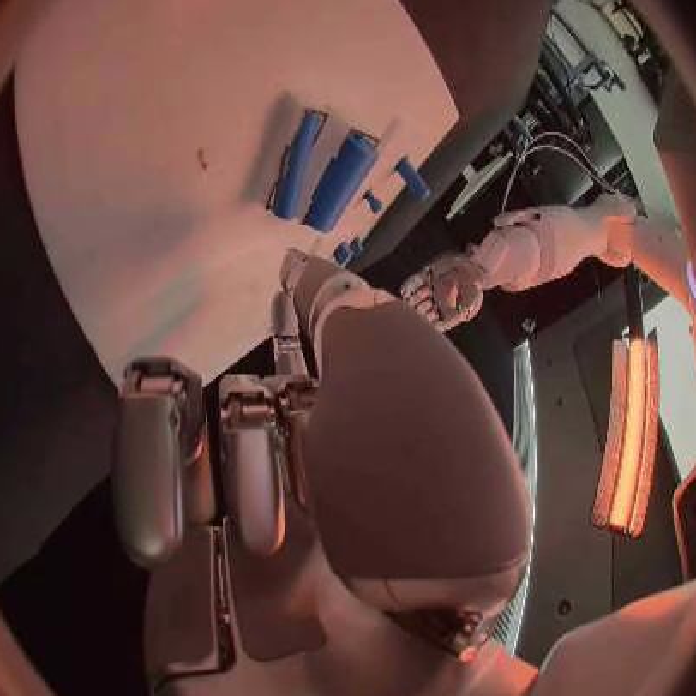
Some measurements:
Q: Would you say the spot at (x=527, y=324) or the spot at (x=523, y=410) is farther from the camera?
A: spot at (x=527, y=324)
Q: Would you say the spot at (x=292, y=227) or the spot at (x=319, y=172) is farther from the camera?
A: spot at (x=292, y=227)
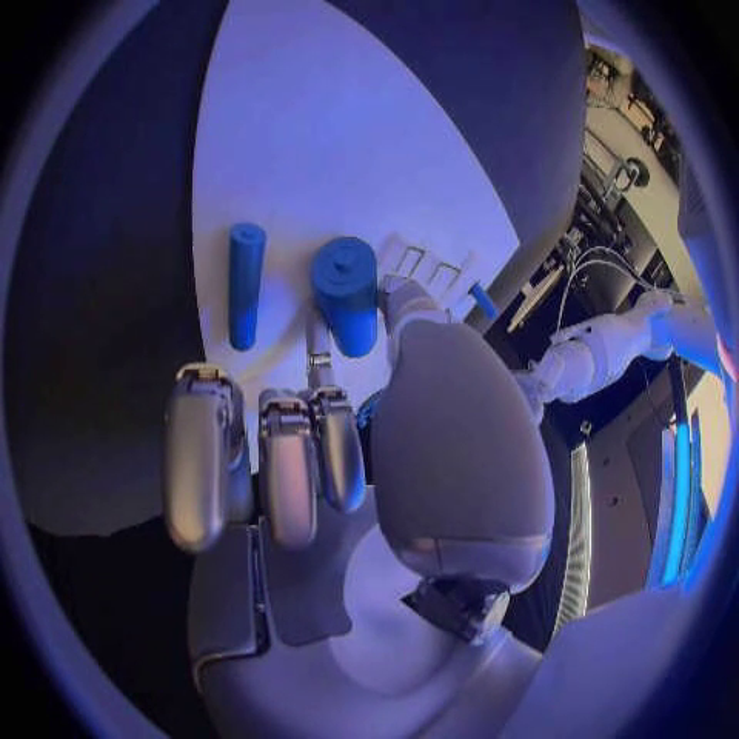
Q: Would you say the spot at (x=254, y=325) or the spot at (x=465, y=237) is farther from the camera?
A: spot at (x=465, y=237)
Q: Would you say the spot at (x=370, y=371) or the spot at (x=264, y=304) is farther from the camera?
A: spot at (x=370, y=371)
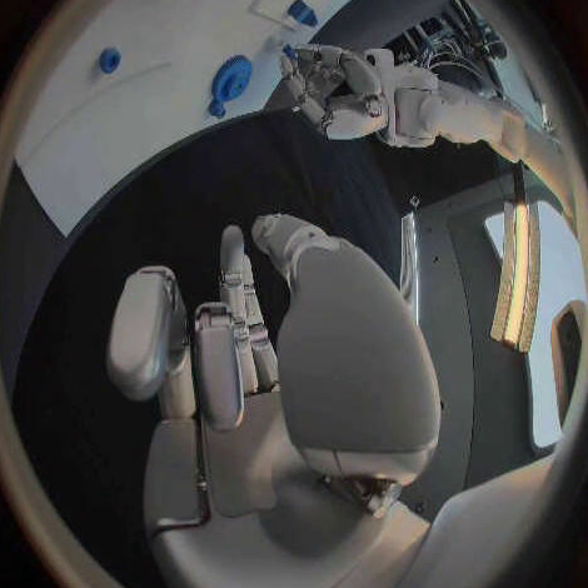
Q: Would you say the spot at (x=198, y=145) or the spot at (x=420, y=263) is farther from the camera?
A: spot at (x=420, y=263)
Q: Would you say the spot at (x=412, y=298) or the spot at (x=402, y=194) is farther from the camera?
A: spot at (x=402, y=194)
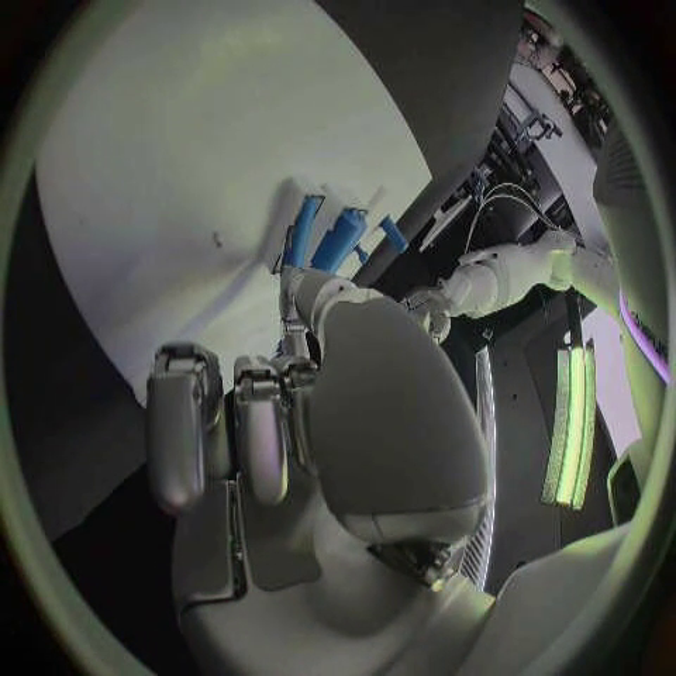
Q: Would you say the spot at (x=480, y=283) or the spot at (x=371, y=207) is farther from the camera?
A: spot at (x=480, y=283)
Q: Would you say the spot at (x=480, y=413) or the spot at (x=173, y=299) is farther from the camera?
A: spot at (x=480, y=413)
